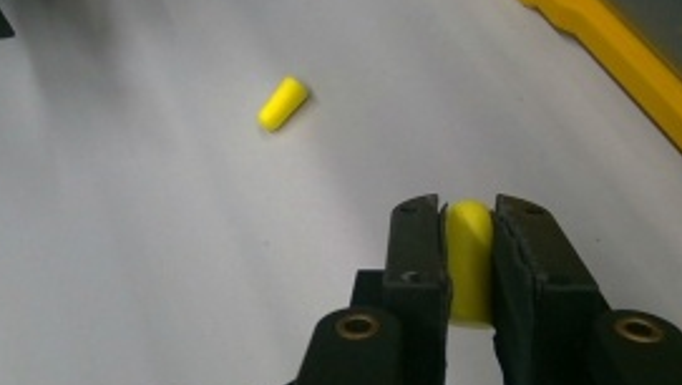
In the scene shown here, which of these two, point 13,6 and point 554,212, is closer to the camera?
point 554,212

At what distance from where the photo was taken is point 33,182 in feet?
0.890

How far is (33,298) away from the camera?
0.242 meters

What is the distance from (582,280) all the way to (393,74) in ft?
0.660

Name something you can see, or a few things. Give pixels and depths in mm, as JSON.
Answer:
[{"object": "yellow earplug", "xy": [471, 262], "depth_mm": 89}]

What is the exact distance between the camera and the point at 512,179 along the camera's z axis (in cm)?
21.8

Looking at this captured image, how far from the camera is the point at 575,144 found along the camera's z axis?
21.9 centimetres

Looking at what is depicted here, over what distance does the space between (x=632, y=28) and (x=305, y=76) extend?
0.146 metres

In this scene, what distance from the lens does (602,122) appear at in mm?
221

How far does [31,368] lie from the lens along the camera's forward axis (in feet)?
0.748

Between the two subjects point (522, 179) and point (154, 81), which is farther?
point (154, 81)

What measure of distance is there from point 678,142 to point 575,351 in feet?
0.557

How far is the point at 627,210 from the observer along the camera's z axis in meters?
0.202

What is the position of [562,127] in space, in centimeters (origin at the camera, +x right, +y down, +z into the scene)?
(9.5, -2.8, 22.4)

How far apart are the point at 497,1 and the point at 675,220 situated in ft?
0.444

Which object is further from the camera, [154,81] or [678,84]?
[154,81]

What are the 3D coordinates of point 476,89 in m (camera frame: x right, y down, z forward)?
(0.062, -0.047, 0.242)

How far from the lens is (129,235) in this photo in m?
0.247
